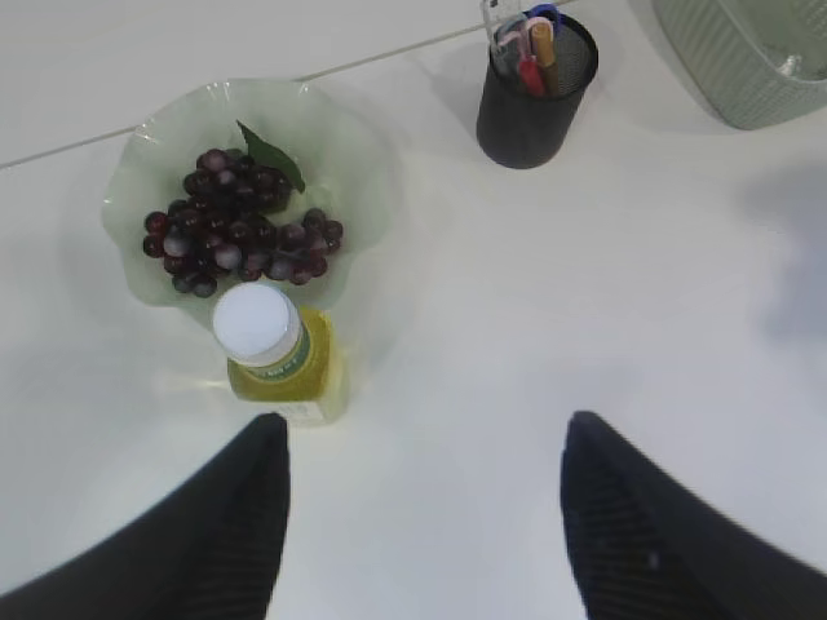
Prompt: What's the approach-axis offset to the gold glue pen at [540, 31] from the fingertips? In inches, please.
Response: 14.9in

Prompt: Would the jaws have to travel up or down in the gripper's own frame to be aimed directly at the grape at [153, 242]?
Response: Down

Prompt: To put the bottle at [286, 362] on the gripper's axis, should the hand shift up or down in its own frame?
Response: Down

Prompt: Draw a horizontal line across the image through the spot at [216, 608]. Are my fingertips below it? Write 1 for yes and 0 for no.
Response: 0

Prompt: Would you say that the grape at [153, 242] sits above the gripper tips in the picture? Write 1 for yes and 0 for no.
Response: 1

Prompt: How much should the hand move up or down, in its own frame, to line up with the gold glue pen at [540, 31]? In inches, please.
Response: 3.2in up

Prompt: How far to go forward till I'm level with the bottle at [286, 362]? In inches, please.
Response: 7.6in

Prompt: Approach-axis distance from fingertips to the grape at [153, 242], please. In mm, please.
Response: 342mm

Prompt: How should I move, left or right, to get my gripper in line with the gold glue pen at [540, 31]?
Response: Right

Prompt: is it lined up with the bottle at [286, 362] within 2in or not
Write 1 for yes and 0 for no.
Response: 0

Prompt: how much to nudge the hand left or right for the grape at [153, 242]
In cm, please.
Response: 19.3cm to the left

